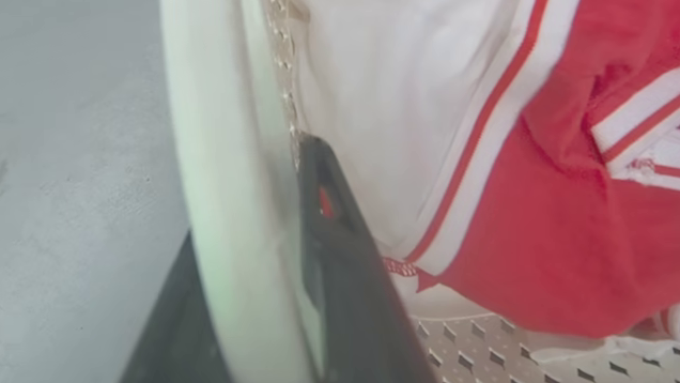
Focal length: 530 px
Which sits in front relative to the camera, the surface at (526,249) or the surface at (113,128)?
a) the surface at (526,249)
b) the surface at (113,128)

a

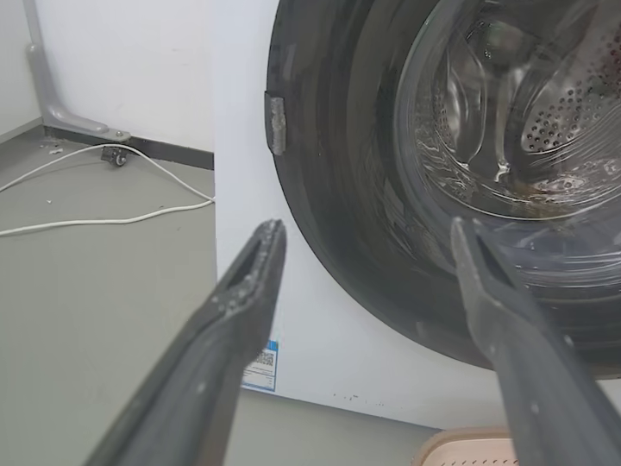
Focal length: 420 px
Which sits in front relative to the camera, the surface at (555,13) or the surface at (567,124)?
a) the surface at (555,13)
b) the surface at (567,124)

a

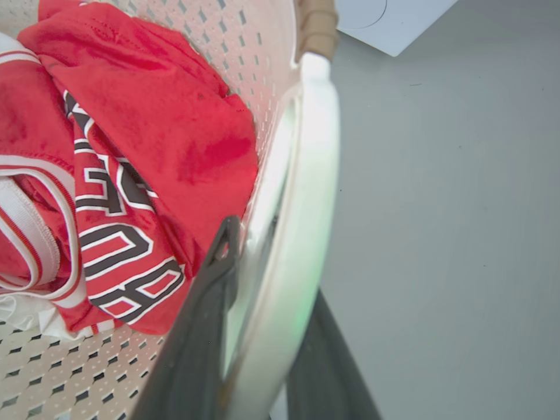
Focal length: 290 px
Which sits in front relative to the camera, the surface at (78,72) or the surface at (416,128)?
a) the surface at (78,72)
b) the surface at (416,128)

a

